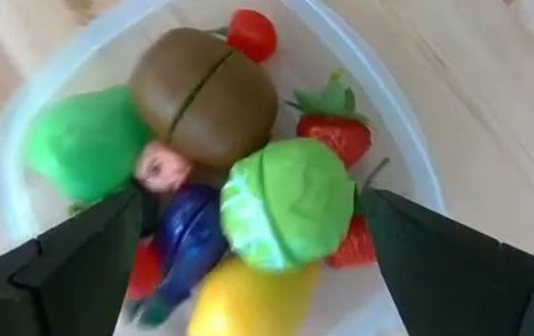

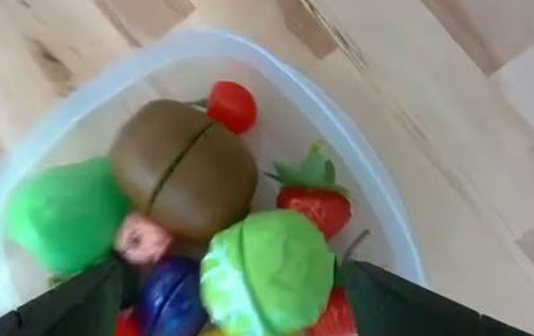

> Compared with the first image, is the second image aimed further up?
Yes.
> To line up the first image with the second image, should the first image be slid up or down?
Down.
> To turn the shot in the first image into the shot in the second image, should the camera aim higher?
Yes.
